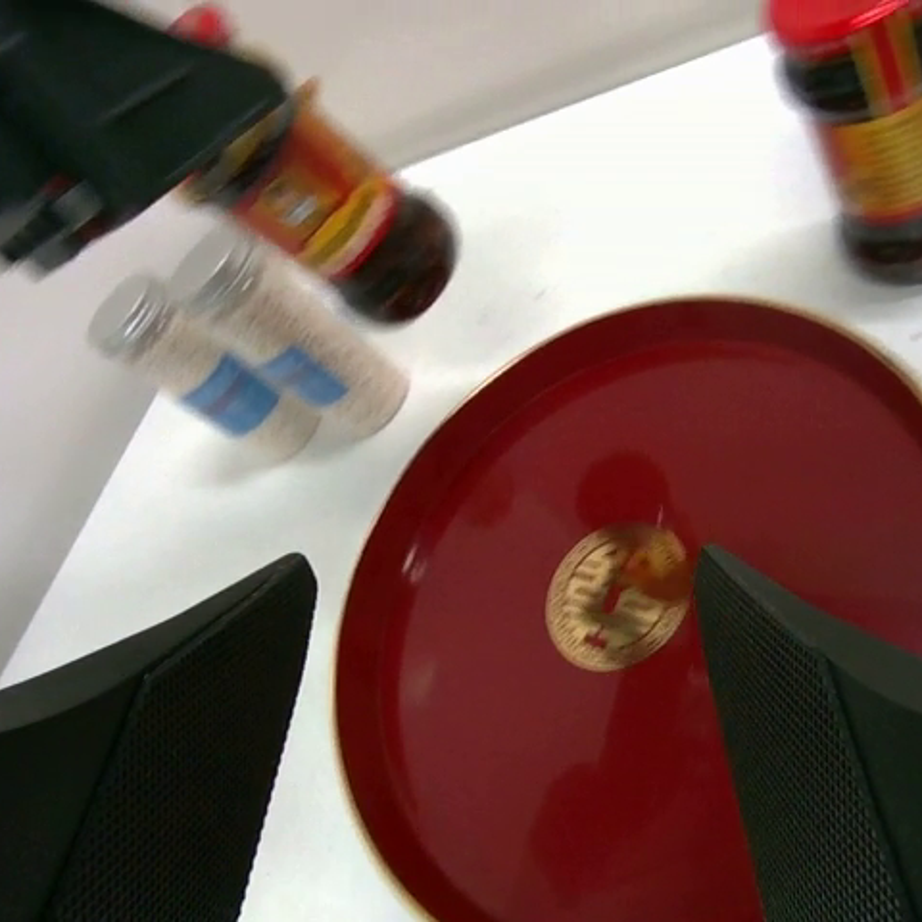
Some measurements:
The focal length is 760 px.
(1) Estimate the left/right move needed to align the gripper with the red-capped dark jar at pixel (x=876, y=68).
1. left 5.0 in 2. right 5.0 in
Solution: 2.
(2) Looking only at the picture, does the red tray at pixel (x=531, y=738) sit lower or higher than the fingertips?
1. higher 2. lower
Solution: 2.
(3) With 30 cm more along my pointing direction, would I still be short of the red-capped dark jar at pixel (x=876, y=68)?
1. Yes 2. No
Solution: 2.
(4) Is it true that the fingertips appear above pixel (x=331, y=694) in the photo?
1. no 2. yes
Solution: 2.
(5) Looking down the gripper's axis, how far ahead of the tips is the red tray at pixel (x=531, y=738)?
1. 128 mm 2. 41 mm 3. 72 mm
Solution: 2.
